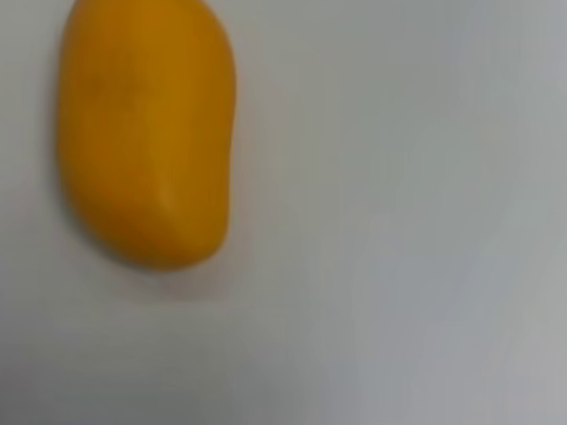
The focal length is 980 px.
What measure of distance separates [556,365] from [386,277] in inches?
2.71

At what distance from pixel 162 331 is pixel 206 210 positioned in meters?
0.050

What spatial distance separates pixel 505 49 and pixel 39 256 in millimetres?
206

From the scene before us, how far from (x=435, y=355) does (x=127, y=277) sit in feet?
0.389

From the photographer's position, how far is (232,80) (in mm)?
385

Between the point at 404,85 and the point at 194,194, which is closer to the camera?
the point at 194,194

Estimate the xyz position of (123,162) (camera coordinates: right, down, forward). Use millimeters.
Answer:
(-55, -18, 343)

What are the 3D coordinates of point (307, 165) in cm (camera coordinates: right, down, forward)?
(0.9, -1.9, 39.2)

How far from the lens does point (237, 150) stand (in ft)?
1.305

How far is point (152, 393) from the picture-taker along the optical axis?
1.183 feet

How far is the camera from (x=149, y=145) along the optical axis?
13.60 inches

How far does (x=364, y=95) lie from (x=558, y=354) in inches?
5.12

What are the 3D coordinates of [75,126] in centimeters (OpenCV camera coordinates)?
(-7.3, -3.1, 35.3)

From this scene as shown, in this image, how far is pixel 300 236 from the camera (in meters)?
0.380

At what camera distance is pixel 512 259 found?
36.8cm

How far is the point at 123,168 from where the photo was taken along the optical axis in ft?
1.124

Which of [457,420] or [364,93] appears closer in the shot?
[457,420]

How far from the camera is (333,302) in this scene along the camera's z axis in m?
0.368

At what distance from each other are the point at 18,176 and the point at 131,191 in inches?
3.01

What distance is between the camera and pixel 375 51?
16.24 inches
